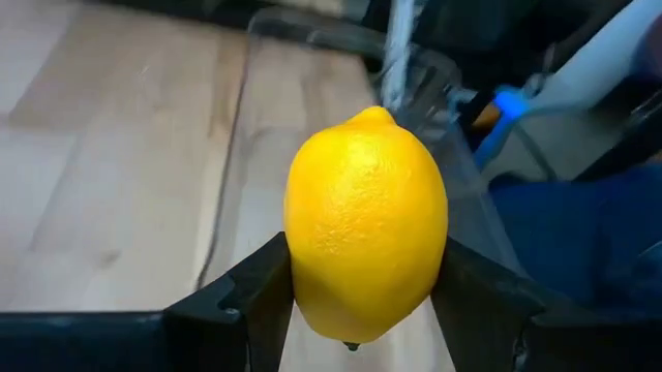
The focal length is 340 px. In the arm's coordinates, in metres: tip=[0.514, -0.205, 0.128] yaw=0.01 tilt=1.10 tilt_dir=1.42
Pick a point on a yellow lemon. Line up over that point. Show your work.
Yellow lemon: pixel (364, 223)
Where the gripper would land: (364, 247)
Offset right in the picture ≈ -0.010 m
Offset up in the picture ≈ -0.010 m, after correcting for the viewing angle (in raw pixels, the point is above the landing spot)
Picture right, in the arm's axes = (cos(yaw), sin(yaw)) = (cos(0.01), sin(0.01)) = (1.000, 0.010)
Picture up, in the arm's axes = (-sin(yaw), cos(yaw)) = (-0.010, 1.000)
Move = offset right * picture right + offset up * picture up = -0.010 * (1.000, 0.010) + (-0.010) * (-0.010, 1.000) = (-0.010, -0.010) m
Goal = tip + move = (0.514, -0.205) + (-0.010, -0.010) = (0.504, -0.215) m
Distance to move = sqrt((-0.010)^2 + (-0.010)^2) = 0.014 m
Lined up already (within 0.02 m)? 0.014 < 0.02, so yes
